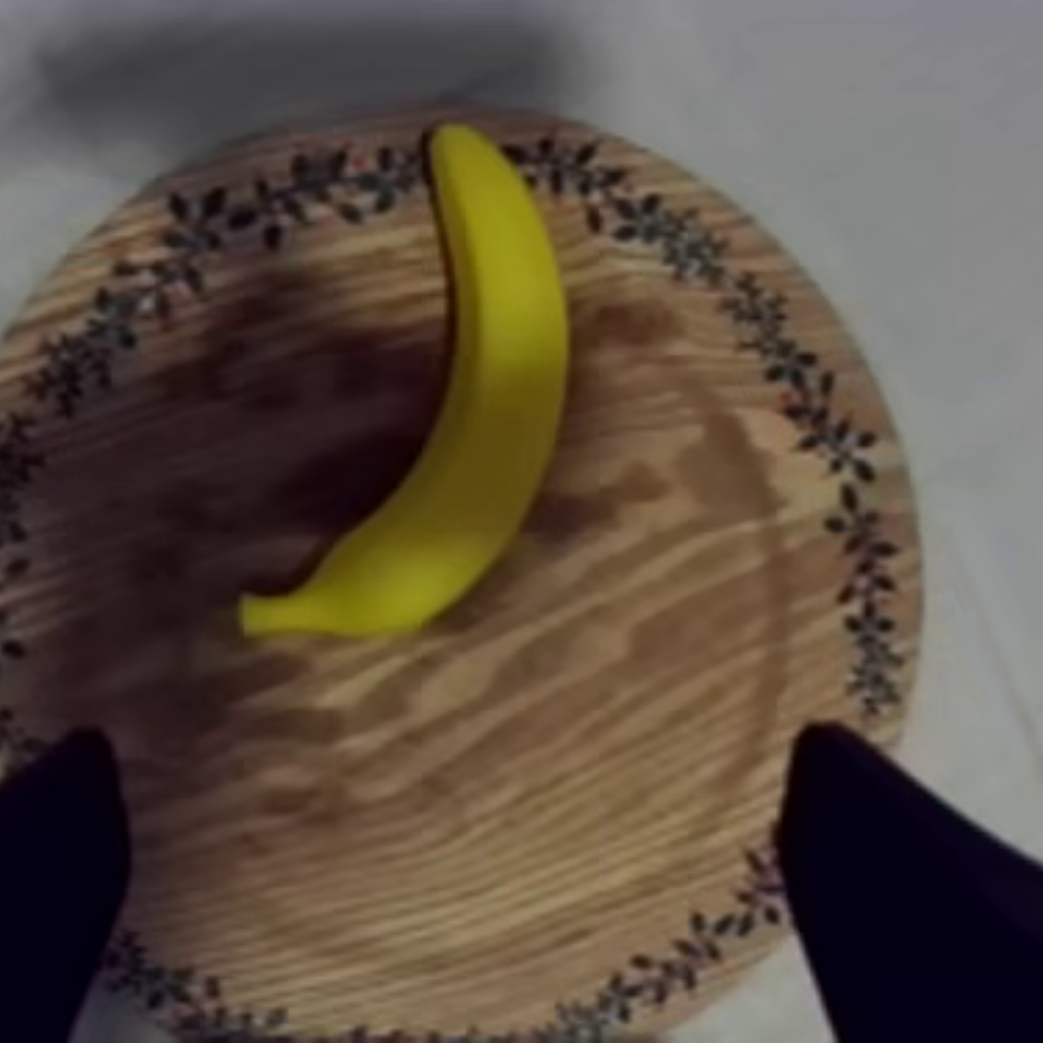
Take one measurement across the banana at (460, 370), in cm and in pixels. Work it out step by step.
Actual size ≈ 12.4 cm
Edge pixels: (352, 634), (531, 198)
Apparent size = √((531 - 352)² + (634 - 198)²) = 471 px
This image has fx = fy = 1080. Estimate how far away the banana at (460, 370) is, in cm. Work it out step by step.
Depth = focal length × actual size / apparent size = 1080 × 12.4 / 471 = 28.4 cm
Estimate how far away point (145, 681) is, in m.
0.296
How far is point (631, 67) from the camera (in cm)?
30.8
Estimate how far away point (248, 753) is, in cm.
30.5
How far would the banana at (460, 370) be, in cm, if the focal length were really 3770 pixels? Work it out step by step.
Depth = focal length × actual size / apparent size = 3770 × 12.4 / 471 = 99.3 cm
